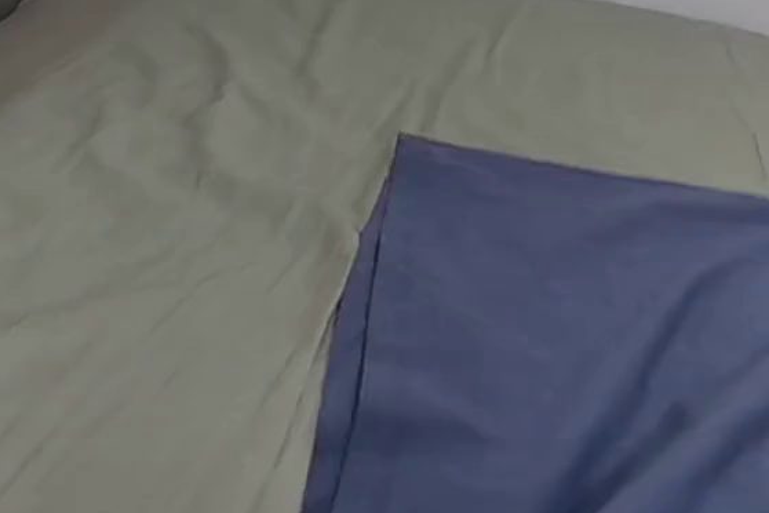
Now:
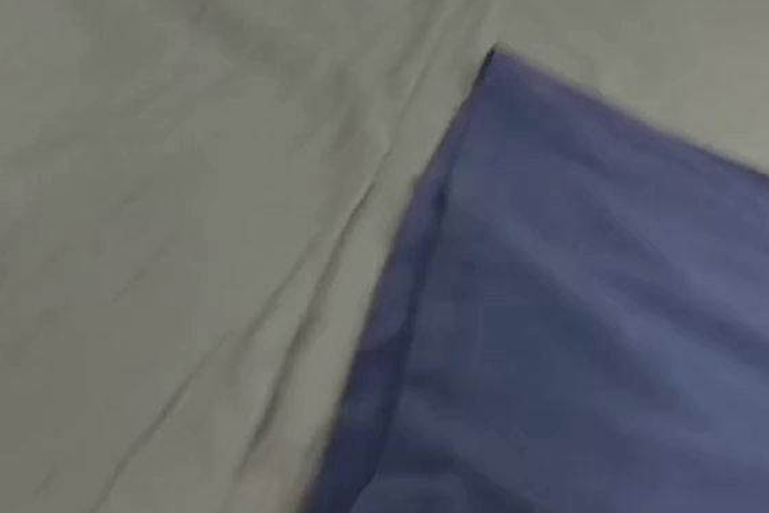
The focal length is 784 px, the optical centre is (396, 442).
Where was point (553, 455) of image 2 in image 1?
[507, 446]
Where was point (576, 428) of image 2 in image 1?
[526, 425]
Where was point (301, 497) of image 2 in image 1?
[309, 497]
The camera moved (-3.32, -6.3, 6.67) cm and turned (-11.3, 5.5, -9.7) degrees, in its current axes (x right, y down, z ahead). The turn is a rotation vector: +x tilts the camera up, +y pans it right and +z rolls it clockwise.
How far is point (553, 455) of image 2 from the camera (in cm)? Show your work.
In image 1: (507, 446)
Lens distortion: small
Corrected for the turn = (507, 446) rotated by (11.3, -5.5, 9.7) degrees = (443, 303)
Parallax in y = 303 - 455 = -152 px
Pixels from centre = 303 - 442 = -139 px
Depth = (focal length * move down - pixels from centre * move ahead) / parallax = (784 * (-6.3) - (-139) * 6.67) / (-152) = (-4939.2 - (-927.13)) / (-152) = -4012.07 / (-152) = 26.4 cm
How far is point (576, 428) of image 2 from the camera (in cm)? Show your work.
In image 1: (526, 425)
Lens distortion: small
Corrected for the turn = (526, 425) rotated by (11.3, -5.5, 9.7) degrees = (466, 286)
Parallax in y = 286 - 428 = -142 px
Pixels from centre = 286 - 442 = -156 px
Depth = (focal length * move down - pixels from centre * move ahead) / parallax = (784 * (-6.3) - (-156) * 6.67) / (-142) = (-4939.2 - (-1040.52)) / (-142) = -3898.68 / (-142) = 27.5 cm
